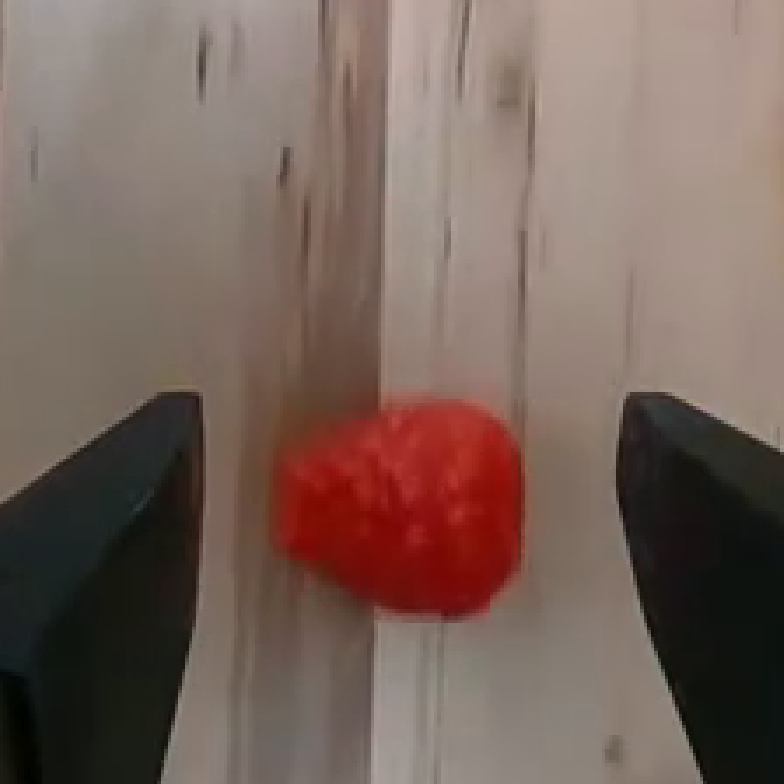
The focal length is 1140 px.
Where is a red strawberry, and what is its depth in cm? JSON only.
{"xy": [397, 488], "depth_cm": 12.1}
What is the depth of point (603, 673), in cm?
13.9
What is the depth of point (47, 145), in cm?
12.8
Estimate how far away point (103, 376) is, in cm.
12.9
